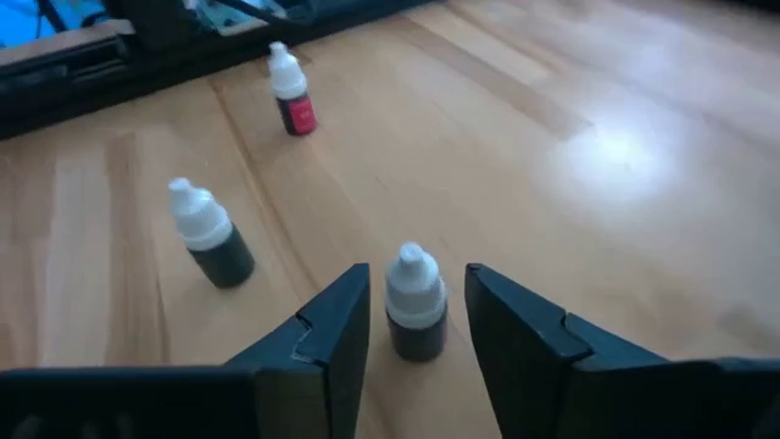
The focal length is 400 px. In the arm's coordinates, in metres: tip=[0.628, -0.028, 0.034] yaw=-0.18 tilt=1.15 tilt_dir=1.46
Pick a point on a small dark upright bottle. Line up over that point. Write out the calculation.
Small dark upright bottle: pixel (417, 303)
Going straight down, the gripper lands at: (427, 286)
Gap right in the picture ≈ -0.003 m
Gap up in the picture ≈ -0.005 m
Picture right, in the arm's axes = (cos(yaw), sin(yaw)) = (cos(-0.18), sin(-0.18)) = (0.984, -0.179)
Picture up, in the arm's axes = (-sin(yaw), cos(yaw)) = (0.179, 0.984)
Move = gap right × picture right + gap up × picture up = -0.003 × (0.984, -0.179) + (-0.005) × (0.179, 0.984) = (-0.004, -0.004) m
Target = tip + move = (0.628, -0.028) + (-0.004, -0.004) = (0.624, -0.032) m
Length of the move = √((-0.004)² + (-0.004)²) = 0.006 m
Lined up to begin with (within 0.02 m)? 0.006 < 0.02, so yes
